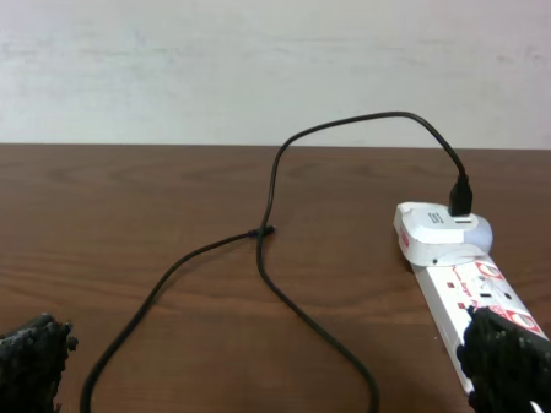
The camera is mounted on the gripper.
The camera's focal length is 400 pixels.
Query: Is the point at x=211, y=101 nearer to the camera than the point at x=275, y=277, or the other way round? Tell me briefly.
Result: The point at x=275, y=277 is in front.
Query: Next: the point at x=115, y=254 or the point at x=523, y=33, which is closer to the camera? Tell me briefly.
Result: The point at x=115, y=254 is closer to the camera.
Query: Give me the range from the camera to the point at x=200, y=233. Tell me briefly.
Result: Its depth is about 413mm.
